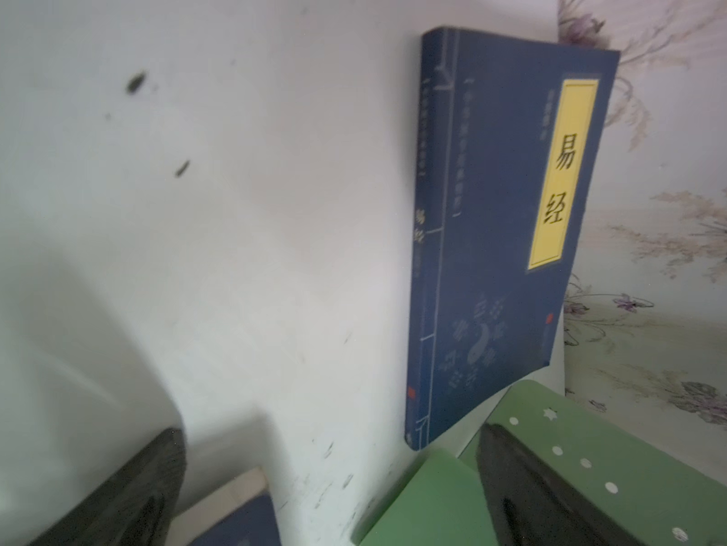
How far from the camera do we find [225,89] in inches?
2.98

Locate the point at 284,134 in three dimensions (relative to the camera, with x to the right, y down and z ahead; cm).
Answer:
(-2.4, -3.8, 8.9)

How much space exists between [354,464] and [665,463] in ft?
0.659

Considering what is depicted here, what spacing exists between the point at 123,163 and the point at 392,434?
172 mm

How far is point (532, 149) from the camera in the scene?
0.155 meters

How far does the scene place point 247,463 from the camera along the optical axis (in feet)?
0.375

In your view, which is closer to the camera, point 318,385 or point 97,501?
point 97,501

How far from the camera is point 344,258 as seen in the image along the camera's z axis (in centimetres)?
11.8

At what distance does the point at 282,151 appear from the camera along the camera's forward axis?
0.090 metres

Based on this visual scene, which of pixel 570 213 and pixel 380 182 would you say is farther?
pixel 570 213

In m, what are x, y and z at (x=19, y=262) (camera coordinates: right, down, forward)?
(-0.074, -0.002, 0.059)

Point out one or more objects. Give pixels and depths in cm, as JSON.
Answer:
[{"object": "navy book", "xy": [503, 237], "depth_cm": 16.3}]

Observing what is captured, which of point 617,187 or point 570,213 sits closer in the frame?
point 570,213

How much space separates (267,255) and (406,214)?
6.4cm

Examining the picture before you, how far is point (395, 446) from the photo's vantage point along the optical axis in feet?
0.596

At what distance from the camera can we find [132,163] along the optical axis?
0.067 m

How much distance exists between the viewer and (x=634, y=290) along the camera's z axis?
0.928ft

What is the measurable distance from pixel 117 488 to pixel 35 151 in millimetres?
71
